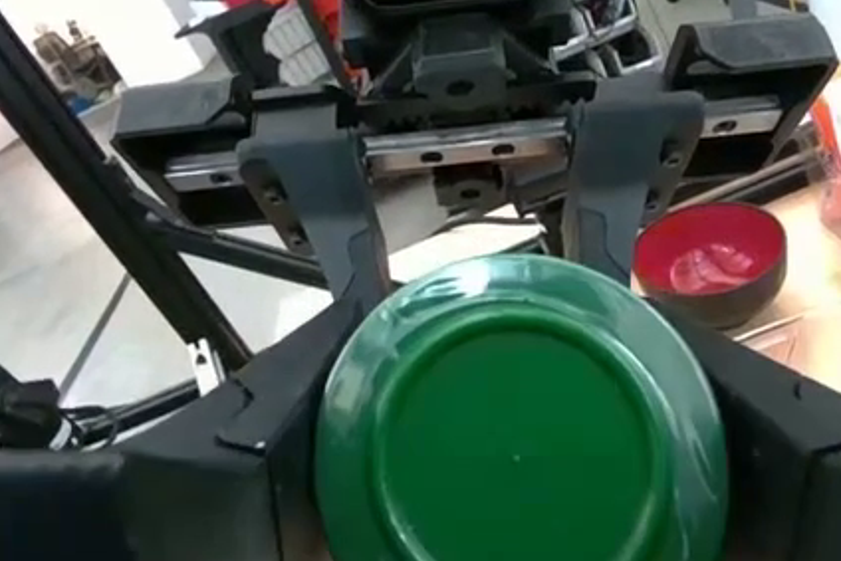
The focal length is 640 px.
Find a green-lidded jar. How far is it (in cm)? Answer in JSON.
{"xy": [518, 448], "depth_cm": 7.0}
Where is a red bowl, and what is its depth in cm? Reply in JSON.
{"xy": [709, 268], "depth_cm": 52.0}
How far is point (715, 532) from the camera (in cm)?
6.8
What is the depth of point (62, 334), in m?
2.90
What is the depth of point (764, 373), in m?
0.07
